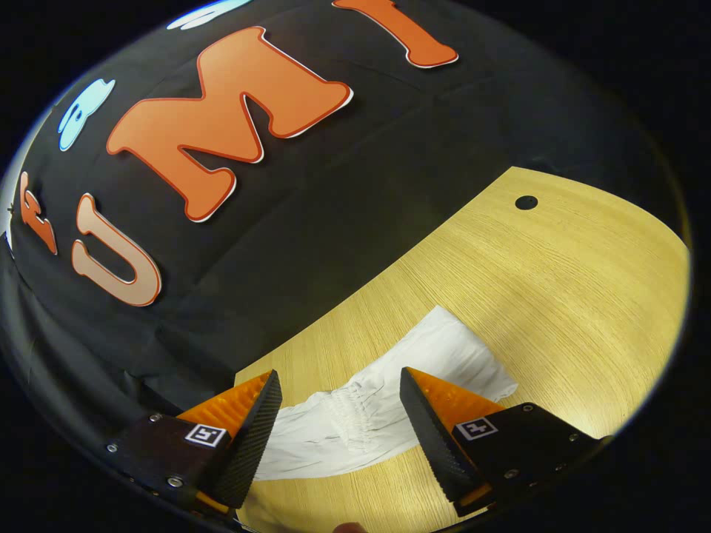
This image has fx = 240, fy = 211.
What's the depth to the trousers at pixel (443, 352)? Answer in a sentence. Answer: The scene depth at the trousers at pixel (443, 352) is 28.3cm.
From this vantage point, how far off is the spot at (333, 363)? Answer in a sentence. Answer: Seen from the camera, the spot at (333, 363) lies at a depth of 43.1cm.
How far is the spot at (329, 429) from where the picture was taken? Answer in a sentence. Answer: Seen from the camera, the spot at (329, 429) lies at a depth of 25.9cm.
Depth to the spot at (495, 179), please. Answer in a sentence. Answer: The spot at (495, 179) lies at roughly 50.4cm from the camera.
Relative to the camera, is the spot at (240, 165) farther off than the spot at (338, 351)? True or false? Answer: False
Say the depth of the spot at (407, 210). Answer in a sentence. Answer: In camera coordinates, the spot at (407, 210) has a depth of 47.2cm.
